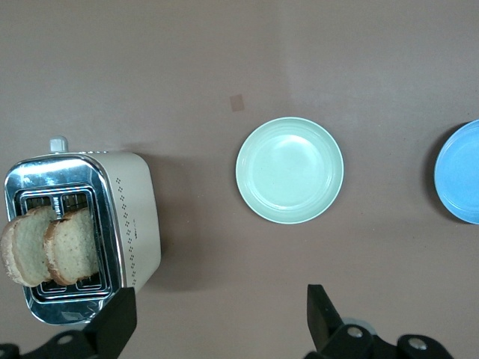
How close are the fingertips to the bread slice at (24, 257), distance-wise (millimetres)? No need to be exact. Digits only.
349

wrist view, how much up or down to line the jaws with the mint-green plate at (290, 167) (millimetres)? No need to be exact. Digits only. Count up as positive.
56

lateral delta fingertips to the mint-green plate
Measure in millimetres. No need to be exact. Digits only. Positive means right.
101

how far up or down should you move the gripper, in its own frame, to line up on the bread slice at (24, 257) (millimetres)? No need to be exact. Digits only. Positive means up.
-54

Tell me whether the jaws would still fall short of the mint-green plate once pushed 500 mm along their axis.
No.

